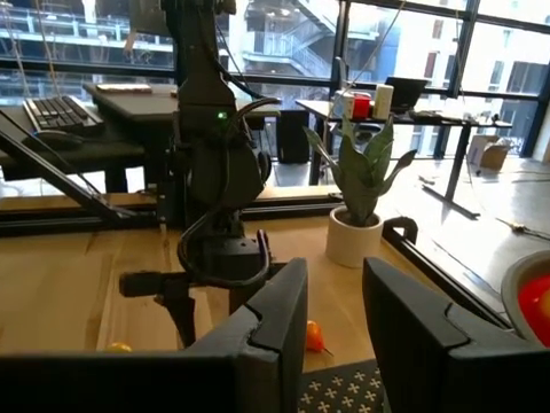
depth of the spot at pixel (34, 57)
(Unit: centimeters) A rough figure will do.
About 318 centimeters from the camera.
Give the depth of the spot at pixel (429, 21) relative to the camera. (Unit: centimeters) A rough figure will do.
The spot at pixel (429, 21) sits about 384 centimeters away.
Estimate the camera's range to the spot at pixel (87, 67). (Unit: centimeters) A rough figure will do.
Approximately 329 centimeters.
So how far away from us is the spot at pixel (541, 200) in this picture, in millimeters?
3507 millimeters or so.
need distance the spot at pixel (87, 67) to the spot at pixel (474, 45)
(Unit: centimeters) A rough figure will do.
My estimate is 404 centimeters.
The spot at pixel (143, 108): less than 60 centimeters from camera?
No
